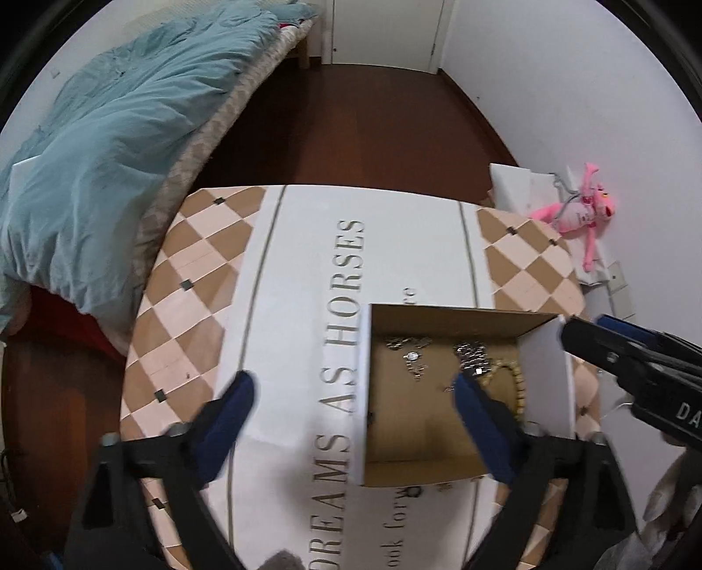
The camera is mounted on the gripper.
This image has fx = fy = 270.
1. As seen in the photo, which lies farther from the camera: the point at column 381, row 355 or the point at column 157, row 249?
the point at column 157, row 249
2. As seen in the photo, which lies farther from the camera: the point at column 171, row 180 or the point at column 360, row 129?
the point at column 360, row 129
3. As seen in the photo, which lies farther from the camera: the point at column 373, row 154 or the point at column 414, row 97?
the point at column 414, row 97
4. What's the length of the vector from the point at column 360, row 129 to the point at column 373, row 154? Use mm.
about 215 millimetres
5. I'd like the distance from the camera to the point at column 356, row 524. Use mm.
about 173 millimetres
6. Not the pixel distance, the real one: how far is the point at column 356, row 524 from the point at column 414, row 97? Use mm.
about 1916 millimetres
